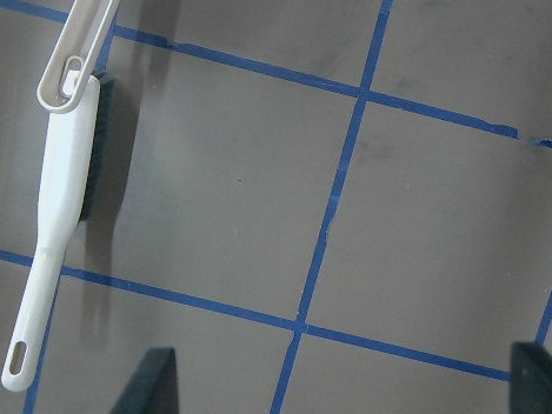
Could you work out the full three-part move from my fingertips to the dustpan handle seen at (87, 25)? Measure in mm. 182 millimetres to the left, 134 millimetres up and 291 millimetres forward
